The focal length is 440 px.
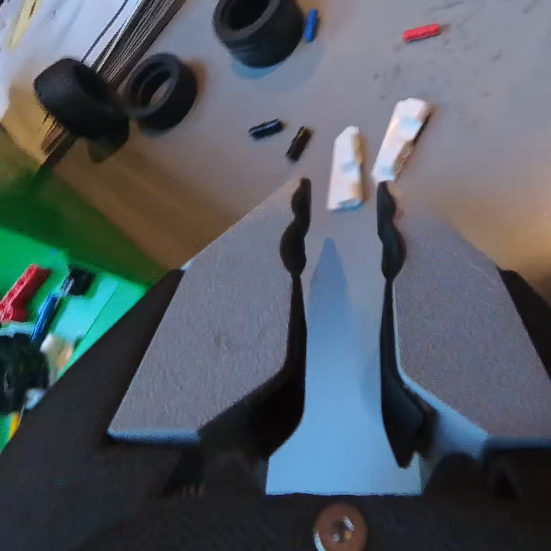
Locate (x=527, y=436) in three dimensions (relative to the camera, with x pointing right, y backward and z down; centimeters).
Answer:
(3.7, -6.1, 2.3)

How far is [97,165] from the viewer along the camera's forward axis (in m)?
0.276

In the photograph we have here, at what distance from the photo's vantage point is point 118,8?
0.270 metres

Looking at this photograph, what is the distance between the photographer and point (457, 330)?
0.078 m

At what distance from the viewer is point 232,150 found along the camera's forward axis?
8.75 inches

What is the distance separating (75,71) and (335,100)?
15.6 centimetres

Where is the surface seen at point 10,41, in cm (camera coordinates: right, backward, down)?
(-19.7, -35.4, -18.2)

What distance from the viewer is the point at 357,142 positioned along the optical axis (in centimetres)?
18.0

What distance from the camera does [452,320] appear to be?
0.261 ft

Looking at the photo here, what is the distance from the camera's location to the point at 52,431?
7.3 centimetres

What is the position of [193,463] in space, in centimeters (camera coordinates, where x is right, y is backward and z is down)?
(-1.0, -6.9, 2.6)

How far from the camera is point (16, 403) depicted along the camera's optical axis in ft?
0.730

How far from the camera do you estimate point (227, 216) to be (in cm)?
21.3
